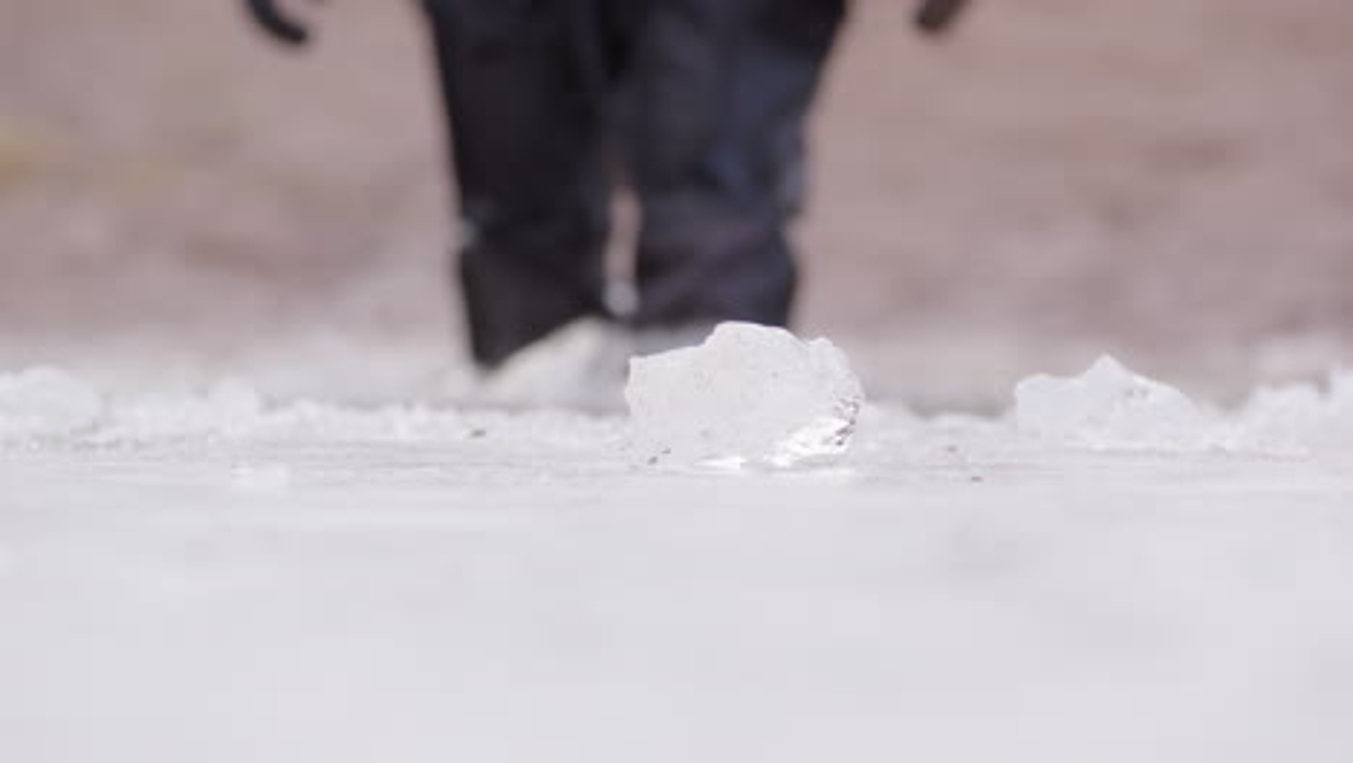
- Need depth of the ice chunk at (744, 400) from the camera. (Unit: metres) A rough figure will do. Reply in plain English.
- 1.5 meters from the camera.
